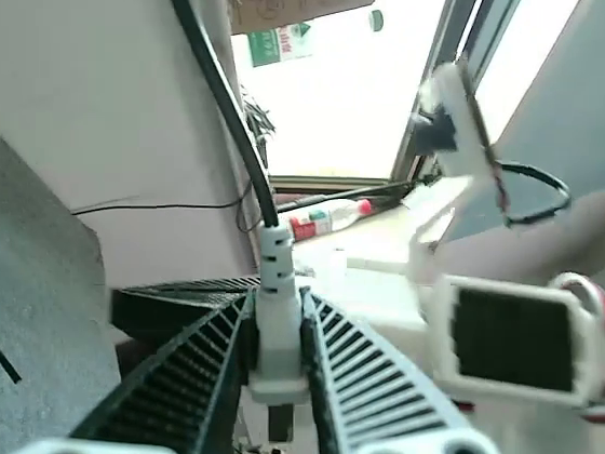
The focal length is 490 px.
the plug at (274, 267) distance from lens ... 0.13 meters
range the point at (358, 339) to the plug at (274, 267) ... 0.03 meters
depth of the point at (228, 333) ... 0.12 meters
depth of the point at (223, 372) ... 0.10 meters
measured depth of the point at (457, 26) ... 1.00 meters
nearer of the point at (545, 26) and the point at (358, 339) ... the point at (358, 339)
